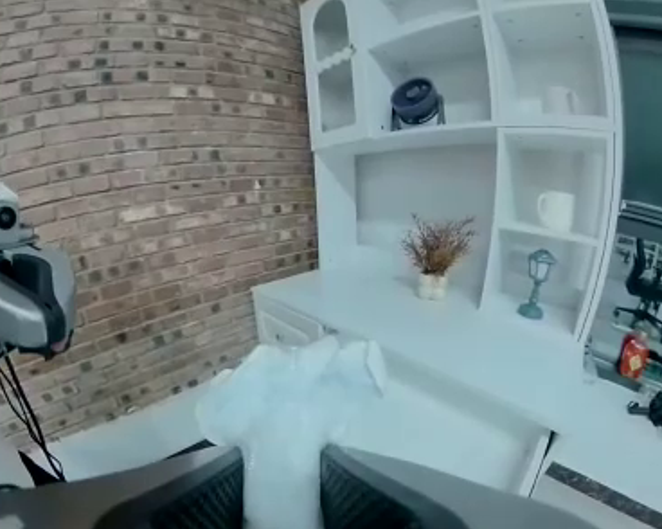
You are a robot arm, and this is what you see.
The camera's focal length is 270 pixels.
1. What is the distance between the camera and the small lamp at (536, 279)?
67.7cm.
2. How far does the point at (178, 272) lie from the point of view of this shot?
91.7cm.
3. Give the depth of the plant at (436, 249) relative to the camera.
79.0cm.
4. how far away is the small lamp at (536, 279) from the plant at (436, 249)
29.3cm.
5. The point at (189, 430) is how far from the camera?
95.4cm.
